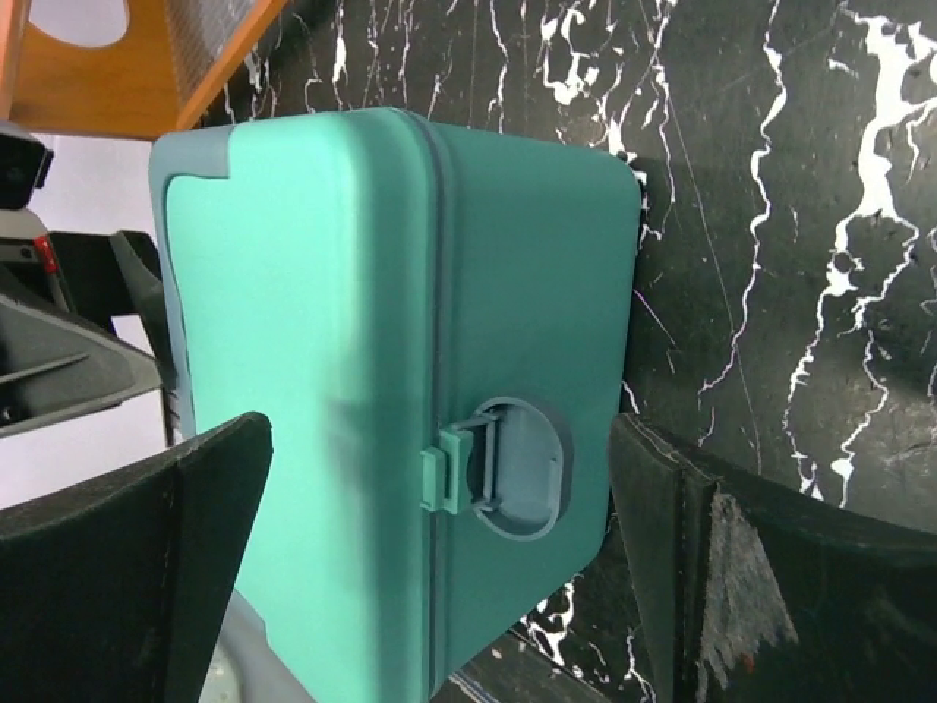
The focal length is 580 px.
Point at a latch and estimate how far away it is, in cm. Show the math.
Location: (499, 465)
Endpoints: (438, 441), (570, 487)
Apparent span = sqrt((570 - 438)^2 + (487 - 441)^2) = 140 px
Real span ≈ 4.3 cm
Distance = focal length * real span / apparent span = 580 * 4.3 / 140 = 17.8 cm
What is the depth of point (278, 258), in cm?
17.1
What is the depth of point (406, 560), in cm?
18.2
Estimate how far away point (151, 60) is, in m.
0.53
